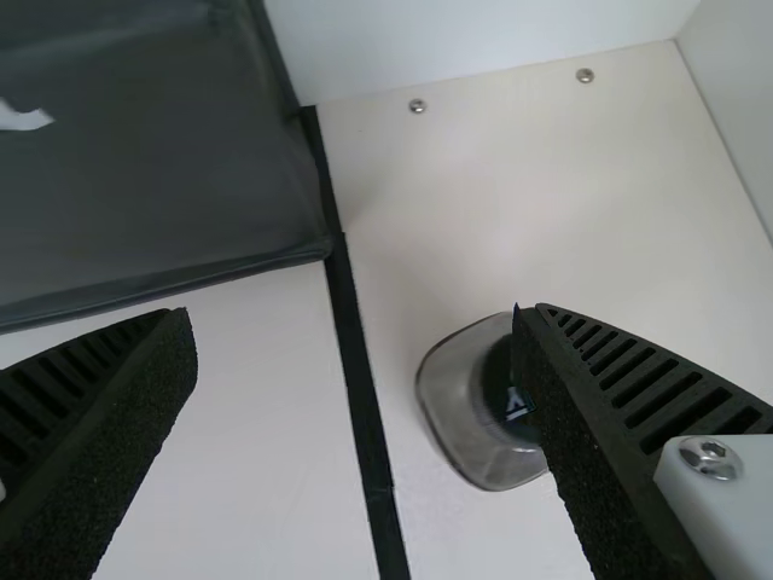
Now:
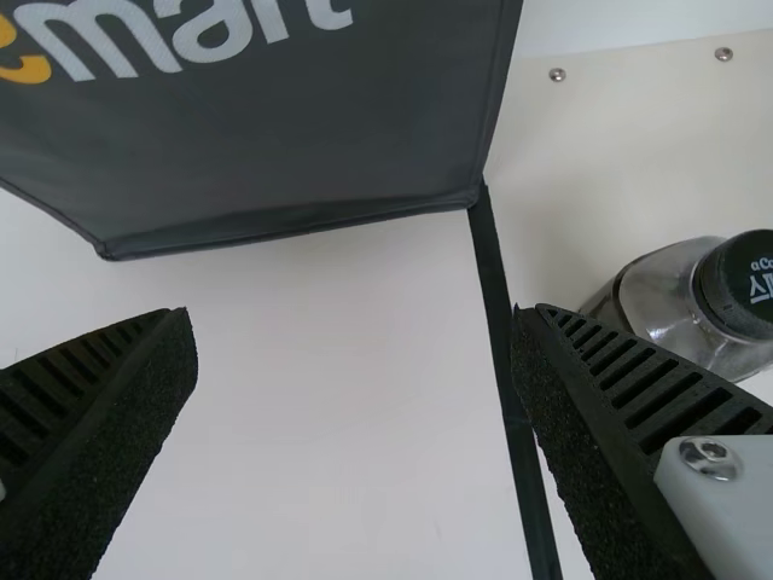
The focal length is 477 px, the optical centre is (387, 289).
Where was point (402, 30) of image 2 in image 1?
[127, 120]
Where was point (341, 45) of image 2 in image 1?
[56, 141]
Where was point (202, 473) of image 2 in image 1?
out of view
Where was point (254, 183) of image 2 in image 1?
[53, 266]
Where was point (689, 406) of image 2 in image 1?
on the gripper
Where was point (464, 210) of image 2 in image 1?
[320, 262]
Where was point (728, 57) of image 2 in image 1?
[590, 79]
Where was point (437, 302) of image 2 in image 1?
[292, 366]
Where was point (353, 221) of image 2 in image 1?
[199, 284]
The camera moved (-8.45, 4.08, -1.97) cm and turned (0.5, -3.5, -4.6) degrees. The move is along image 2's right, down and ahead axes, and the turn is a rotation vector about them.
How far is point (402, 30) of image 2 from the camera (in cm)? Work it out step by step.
Same point in image 1: (127, 120)
Lens distortion: small
With the camera's turn undone = (127, 120) rotated by (-0.5, 3.5, 4.6) degrees = (178, 111)
Parallax in x = 178 - 402 = -224 px
Pixels from centre = 178 - 387 = -209 px
Depth = (focal length * move right - pixels from centre * move ahead) / parallax = (477 * (-8.45) - (-209) * (-1.97)) / (-224) = (-4030.65 - 411.73) / (-224) = -4442.38 / (-224) = 19.8 cm
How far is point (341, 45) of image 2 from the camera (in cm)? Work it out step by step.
Same point in image 1: (56, 141)
Lens distortion: small
With the camera's turn undone = (56, 141) rotated by (-0.5, 3.5, 4.6) degrees = (110, 127)
Parallax in x = 110 - 341 = -231 px
Pixels from centre = 110 - 387 = -277 px
Depth = (focal length * move right - pixels from centre * move ahead) / parallax = (477 * (-8.45) - (-277) * (-1.97)) / (-231) = (-4030.65 - 545.69) / (-231) = -4576.34 / (-231) = 19.8 cm
